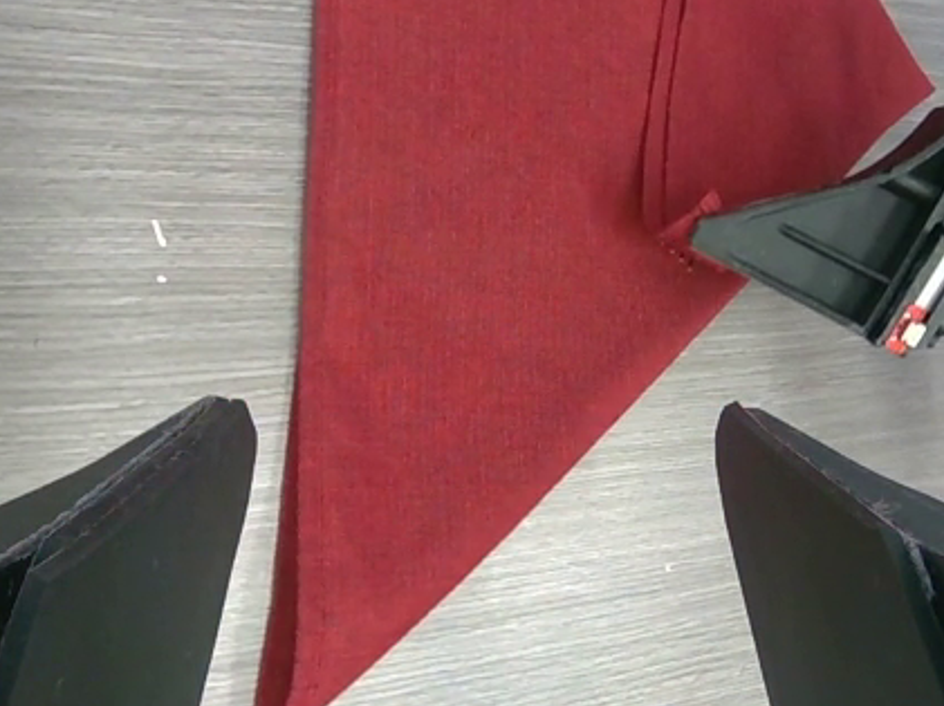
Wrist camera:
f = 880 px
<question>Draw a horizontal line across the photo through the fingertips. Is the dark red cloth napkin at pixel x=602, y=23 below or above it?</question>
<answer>Above.</answer>
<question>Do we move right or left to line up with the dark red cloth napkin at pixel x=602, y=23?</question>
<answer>right</answer>
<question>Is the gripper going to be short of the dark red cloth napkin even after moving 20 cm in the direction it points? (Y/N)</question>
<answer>Y.</answer>
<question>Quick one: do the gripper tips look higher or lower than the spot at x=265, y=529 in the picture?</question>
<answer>Higher.</answer>
